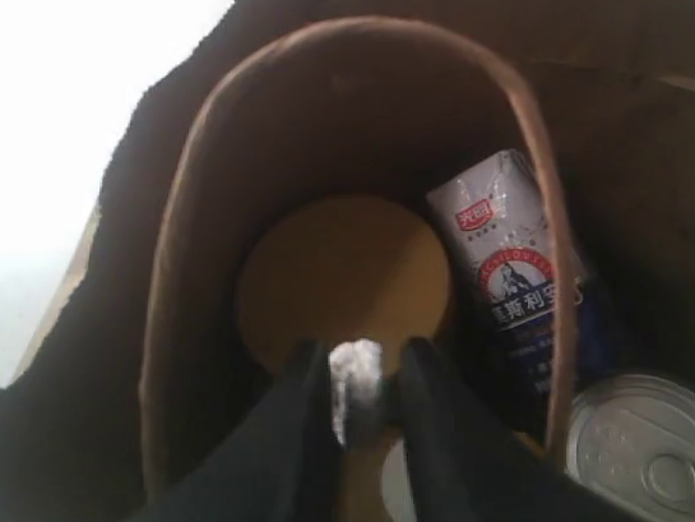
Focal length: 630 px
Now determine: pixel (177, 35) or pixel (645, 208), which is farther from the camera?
Pixel (177, 35)
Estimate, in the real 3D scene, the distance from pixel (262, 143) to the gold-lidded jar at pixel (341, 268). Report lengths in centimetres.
About 6.1cm
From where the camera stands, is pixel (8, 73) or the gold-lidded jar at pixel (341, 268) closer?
The gold-lidded jar at pixel (341, 268)
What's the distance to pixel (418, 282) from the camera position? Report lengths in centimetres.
About 25.5cm
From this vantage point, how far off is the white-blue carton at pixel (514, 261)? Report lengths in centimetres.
About 25.5cm
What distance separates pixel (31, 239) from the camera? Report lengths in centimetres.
About 52.1cm
